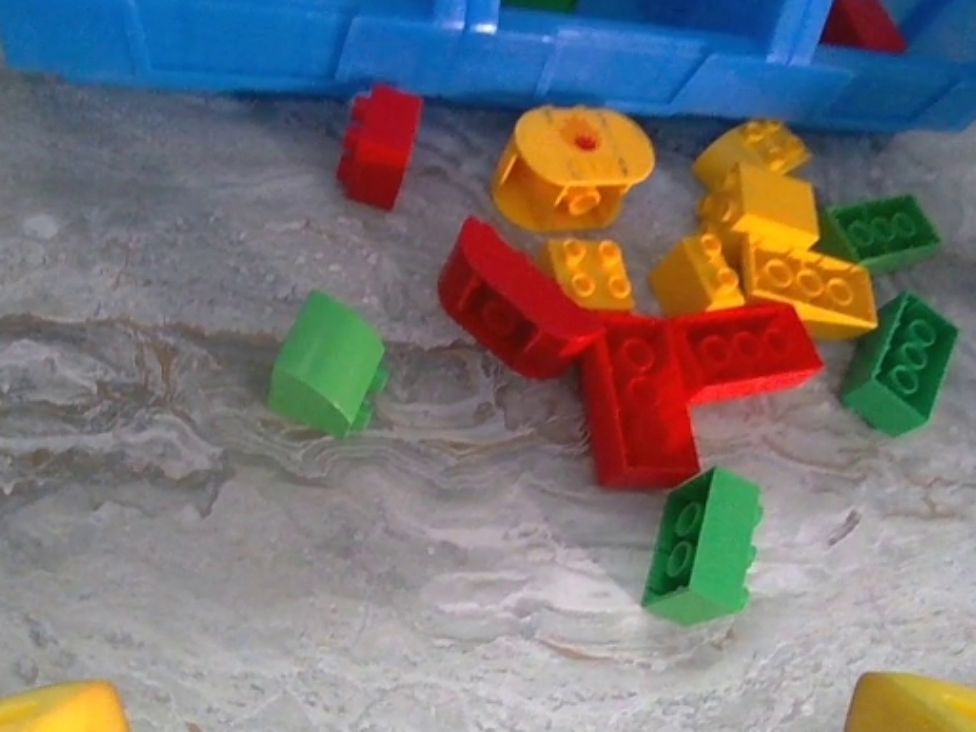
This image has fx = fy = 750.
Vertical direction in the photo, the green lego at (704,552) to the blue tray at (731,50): up.
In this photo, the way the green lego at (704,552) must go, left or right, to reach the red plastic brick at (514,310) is left.
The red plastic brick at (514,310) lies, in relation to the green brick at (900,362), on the left side of it in the image.
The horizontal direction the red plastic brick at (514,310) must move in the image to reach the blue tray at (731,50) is right.
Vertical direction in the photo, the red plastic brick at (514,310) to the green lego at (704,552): down.
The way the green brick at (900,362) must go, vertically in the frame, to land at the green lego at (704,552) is down.
